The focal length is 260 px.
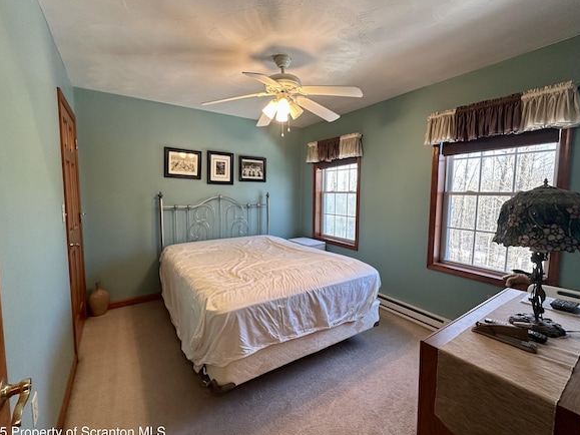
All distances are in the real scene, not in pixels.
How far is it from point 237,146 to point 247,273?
2.41m

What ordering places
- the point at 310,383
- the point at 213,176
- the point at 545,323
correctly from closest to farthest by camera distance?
the point at 545,323 → the point at 310,383 → the point at 213,176

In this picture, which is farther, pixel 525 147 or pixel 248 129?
pixel 248 129

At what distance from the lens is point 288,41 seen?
2040 millimetres

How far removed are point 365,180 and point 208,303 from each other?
2.68 metres

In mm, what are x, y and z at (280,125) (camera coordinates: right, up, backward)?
(-159, 1574, -4423)

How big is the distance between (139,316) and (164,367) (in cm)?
114

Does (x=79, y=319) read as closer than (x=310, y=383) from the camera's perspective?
No

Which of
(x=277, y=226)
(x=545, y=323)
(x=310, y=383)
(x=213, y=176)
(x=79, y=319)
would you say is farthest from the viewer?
(x=277, y=226)

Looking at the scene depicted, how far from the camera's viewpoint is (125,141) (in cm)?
321

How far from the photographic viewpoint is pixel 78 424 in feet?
5.39

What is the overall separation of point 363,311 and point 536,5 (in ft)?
8.22

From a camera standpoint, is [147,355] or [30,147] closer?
[30,147]

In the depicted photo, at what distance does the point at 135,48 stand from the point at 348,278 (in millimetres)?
2657

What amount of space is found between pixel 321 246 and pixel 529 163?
8.81 ft

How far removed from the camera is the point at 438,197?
2.83 meters

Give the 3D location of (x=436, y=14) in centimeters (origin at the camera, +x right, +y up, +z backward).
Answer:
(98, 136, -173)

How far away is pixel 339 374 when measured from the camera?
215 centimetres

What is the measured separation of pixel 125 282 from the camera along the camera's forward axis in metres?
3.33

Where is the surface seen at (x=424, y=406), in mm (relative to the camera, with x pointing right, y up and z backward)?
(590, -831, -1166)

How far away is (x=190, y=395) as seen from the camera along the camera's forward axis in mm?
1900

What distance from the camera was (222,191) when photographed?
3970 mm

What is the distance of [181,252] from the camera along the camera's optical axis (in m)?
2.98
